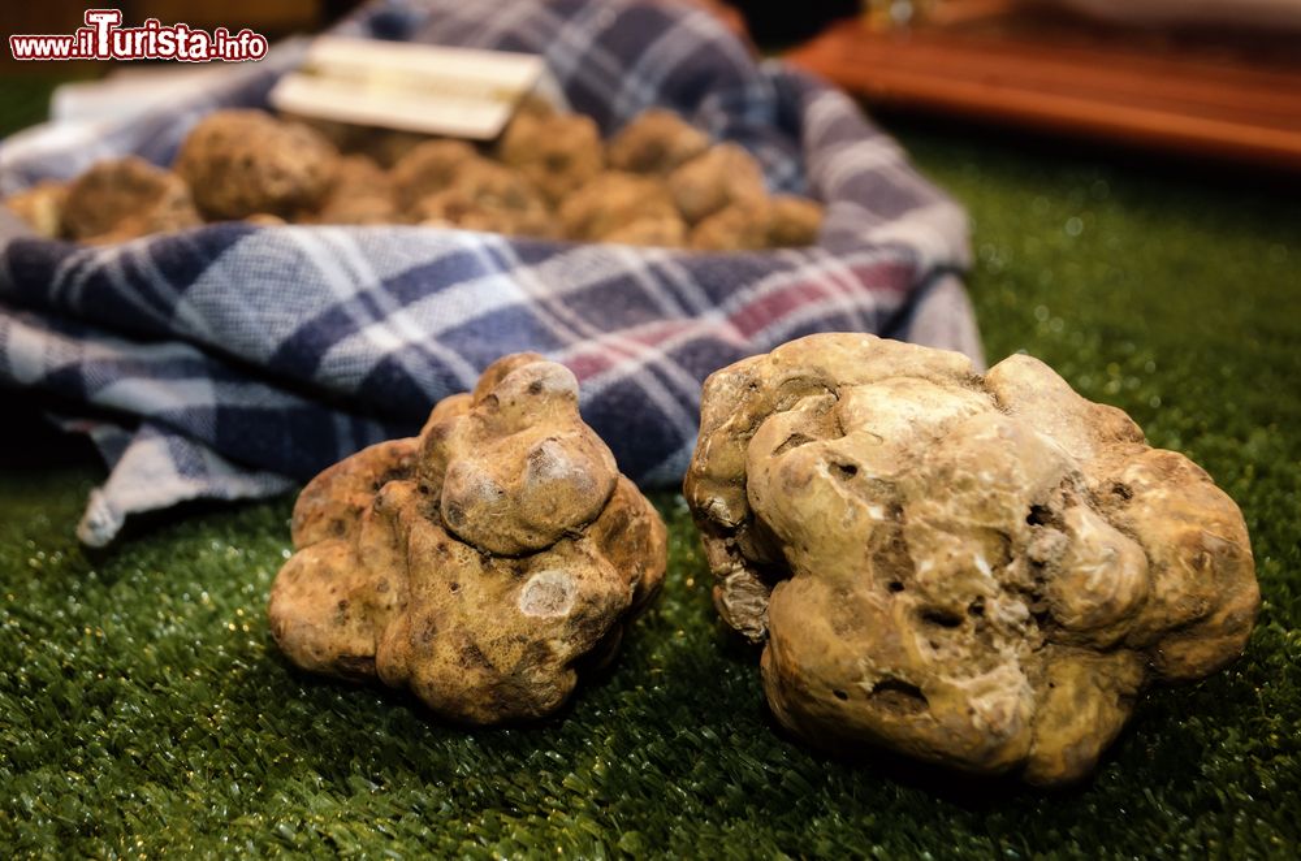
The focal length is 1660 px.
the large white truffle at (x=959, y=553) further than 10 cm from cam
Yes

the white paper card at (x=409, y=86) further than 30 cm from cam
Yes

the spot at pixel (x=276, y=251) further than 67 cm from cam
No

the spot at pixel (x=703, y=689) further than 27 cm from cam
Yes

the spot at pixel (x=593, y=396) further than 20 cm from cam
Yes

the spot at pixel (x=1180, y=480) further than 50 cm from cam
No

